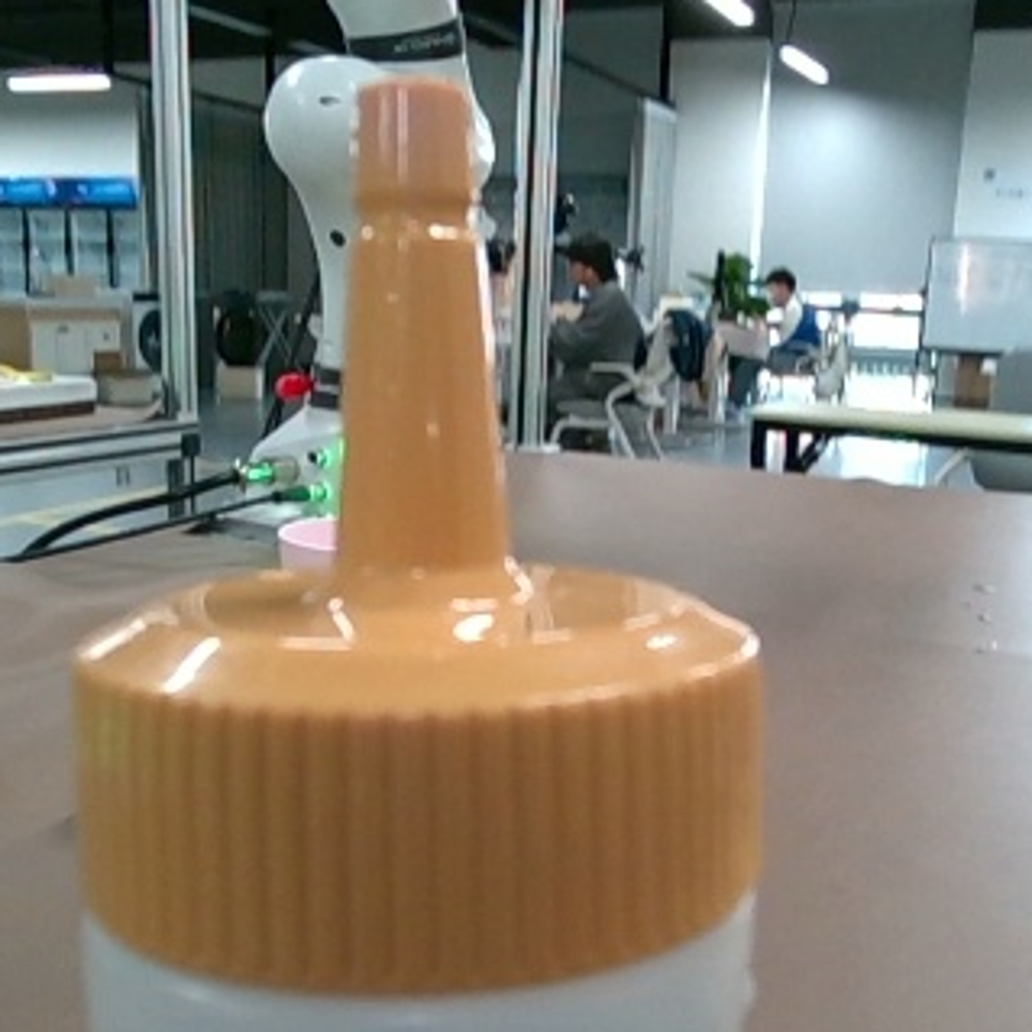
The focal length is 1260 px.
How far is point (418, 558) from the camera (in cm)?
9.3
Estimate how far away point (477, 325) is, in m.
0.10
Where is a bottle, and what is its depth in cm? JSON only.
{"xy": [422, 794], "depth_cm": 7.4}
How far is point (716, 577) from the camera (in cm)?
102.0
